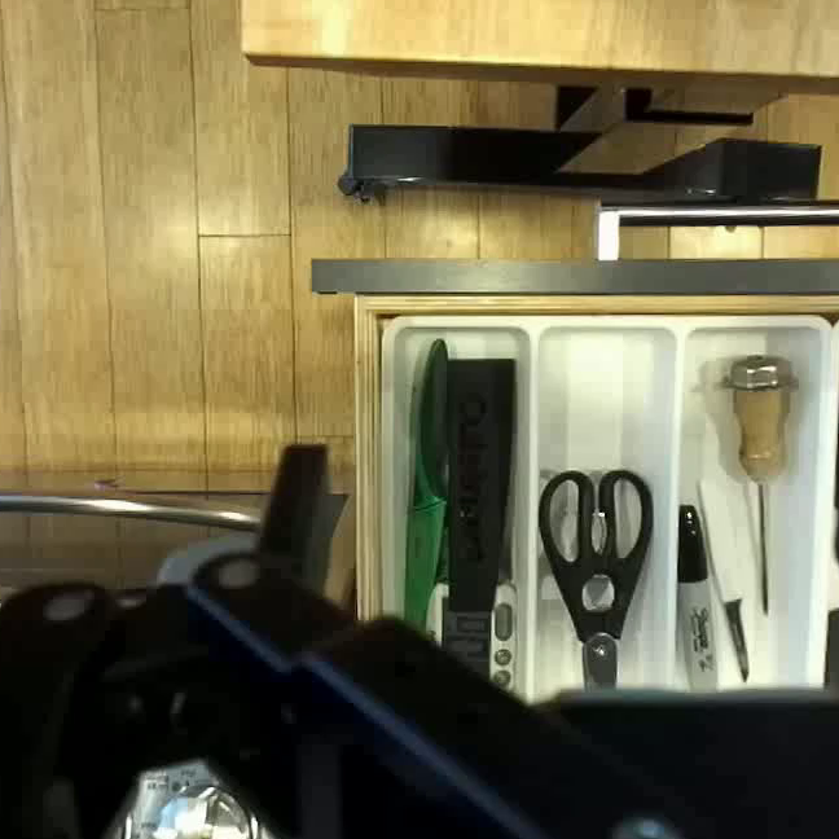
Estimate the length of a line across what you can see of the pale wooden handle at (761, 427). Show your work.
Real size ~ 6.3 cm
Endpoints: (761, 390), (761, 482)
Apparent size = 482 - 390 = 92 px
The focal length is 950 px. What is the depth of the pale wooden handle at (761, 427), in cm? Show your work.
Depth = focal length * real size / apparent size = 950 * 6.3 / 92 = 65.1 cm
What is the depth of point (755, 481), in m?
0.659
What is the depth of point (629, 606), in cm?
66.5
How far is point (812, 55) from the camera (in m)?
0.494
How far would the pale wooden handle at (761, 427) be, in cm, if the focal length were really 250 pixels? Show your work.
Depth = focal length * real size / apparent size = 250 * 6.3 / 92 = 17.1 cm
